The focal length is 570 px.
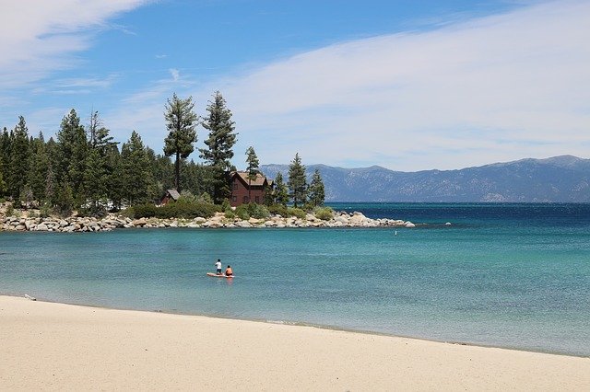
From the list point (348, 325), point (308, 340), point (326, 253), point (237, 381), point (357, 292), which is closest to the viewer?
point (237, 381)

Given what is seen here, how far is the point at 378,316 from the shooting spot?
22.9 m

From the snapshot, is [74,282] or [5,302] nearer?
[5,302]

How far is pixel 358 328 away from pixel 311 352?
539 centimetres

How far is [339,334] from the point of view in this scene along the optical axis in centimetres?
1823

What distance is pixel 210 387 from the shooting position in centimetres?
1223

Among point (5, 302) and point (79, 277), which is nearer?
point (5, 302)

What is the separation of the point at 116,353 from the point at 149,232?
2378 inches

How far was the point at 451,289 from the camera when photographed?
30328mm

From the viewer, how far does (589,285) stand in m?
31.4

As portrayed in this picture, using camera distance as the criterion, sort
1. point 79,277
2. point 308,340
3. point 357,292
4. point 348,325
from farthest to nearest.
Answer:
point 79,277
point 357,292
point 348,325
point 308,340

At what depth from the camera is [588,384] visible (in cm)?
1306

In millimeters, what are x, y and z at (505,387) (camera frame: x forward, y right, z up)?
(12742, 4717, -4305)

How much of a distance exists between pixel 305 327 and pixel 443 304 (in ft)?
28.3

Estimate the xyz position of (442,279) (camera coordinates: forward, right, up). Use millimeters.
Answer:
(34406, 8947, -5045)

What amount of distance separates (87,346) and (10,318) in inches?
215

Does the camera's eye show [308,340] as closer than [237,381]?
No

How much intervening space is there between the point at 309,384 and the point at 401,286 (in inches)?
762

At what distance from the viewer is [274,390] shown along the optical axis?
39.8 feet

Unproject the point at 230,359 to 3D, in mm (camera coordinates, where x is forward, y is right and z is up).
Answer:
(14625, -1647, -4206)

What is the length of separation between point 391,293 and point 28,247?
1517 inches

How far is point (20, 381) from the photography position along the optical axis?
40.1 feet

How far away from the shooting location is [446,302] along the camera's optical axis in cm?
2634
